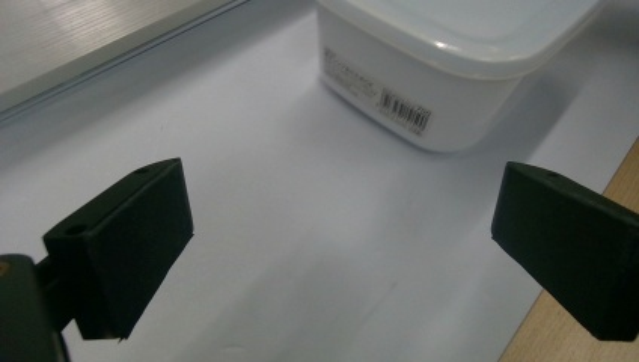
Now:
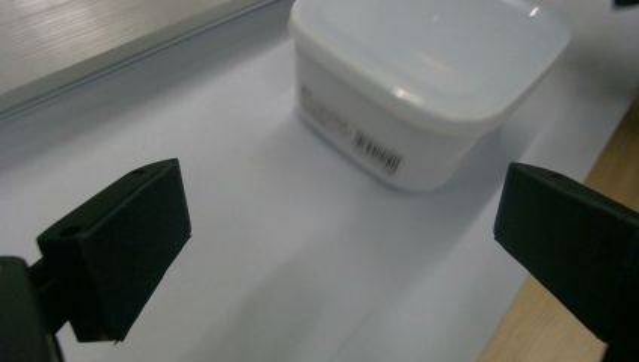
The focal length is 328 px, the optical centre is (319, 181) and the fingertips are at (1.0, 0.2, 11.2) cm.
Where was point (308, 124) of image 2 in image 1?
[332, 90]
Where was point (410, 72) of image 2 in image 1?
[438, 19]
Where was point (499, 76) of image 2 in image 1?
[537, 15]
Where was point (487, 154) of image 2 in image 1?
[526, 112]
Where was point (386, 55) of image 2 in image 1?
[411, 2]
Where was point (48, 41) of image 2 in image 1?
[70, 31]
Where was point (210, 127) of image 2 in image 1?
[230, 104]
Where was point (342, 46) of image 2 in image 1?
out of view
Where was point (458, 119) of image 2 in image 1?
[492, 61]
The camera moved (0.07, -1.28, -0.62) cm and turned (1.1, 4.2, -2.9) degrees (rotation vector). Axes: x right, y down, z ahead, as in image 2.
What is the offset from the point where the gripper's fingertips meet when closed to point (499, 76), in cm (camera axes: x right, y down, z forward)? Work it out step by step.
Match in image 1: (537, 15)
Lens distortion: small
With the camera's turn undone = (537, 15) rotated by (-1.1, -4.2, 2.9) degrees = (510, 40)
Disparity in y = 40 − 76 = -36 px
Pixels from centre = 40 − 181 = -141 px
Depth = (focal length × move down − pixels from centre × move ahead) / disparity = (328 × (-1.28) − (-141) × (-0.62)) / (-36) = (-419.84 − 87.42) / (-36) = -507.26 / (-36) = 14.1 cm
Right of the camera = (x − centre x) × depth / focal length = (499 − 319) × 14.1 / 328 = 7.7 cm
Down from the camera = (y − centre y) × depth / focal length = (76 − 181) × 14.1 / 328 = -4.5 cm
From the fingertips = (right, down, depth) − fingertips = (7.7, -4.5, 14.1) − (1.0, 0.2, 11.2) = (6.7, -4.7, 2.9) cm
Between the fingers? no
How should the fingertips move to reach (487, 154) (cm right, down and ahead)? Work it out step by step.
Match in image 1: (526, 112)
Lens distortion: small
With the camera's turn undone = (526, 112) rotated by (-1.1, -4.2, 2.9) degrees = (496, 131)
Disparity in y = 131 − 154 = -23 px
Pixels from centre = 131 − 181 = -50 px
Depth = (focal length × move down − pixels from centre × move ahead) / disparity = (328 × (-1.28) − (-50) × (-0.62)) / (-23) = (-419.84 − 31) / (-23) = -450.84 / (-23) = 19.6 cm
Right of the camera = (x − centre x) × depth / focal length = (487 − 319) × 19.6 / 328 = 10.0 cm
Down from the camera = (y − centre y) × depth / focal length = (154 − 181) × 19.6 / 328 = -1.6 cm
From the fingertips = (right, down, depth) − fingertips = (10.0, -1.6, 19.6) − (1.0, 0.2, 11.2) = (9.0, -1.8, 8.4) cm
Between the fingers? no
